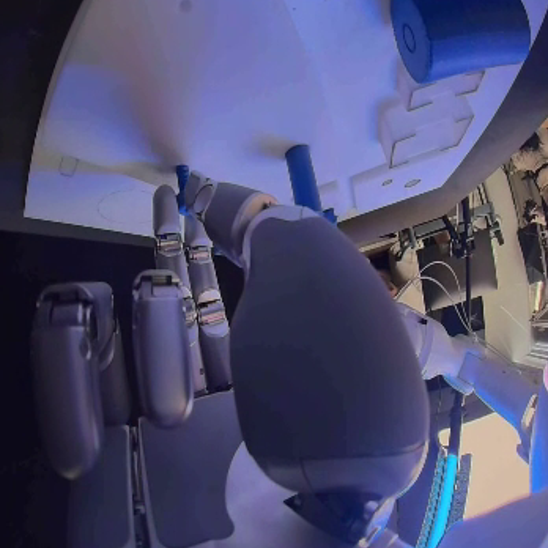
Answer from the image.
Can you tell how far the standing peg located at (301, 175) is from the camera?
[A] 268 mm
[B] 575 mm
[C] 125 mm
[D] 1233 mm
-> C
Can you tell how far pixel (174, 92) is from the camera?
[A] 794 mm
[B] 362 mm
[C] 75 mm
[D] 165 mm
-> C
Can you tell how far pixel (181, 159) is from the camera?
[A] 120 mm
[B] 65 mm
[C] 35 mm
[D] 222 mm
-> A
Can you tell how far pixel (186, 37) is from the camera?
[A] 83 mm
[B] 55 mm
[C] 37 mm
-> B
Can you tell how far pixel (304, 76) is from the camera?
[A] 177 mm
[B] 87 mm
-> B
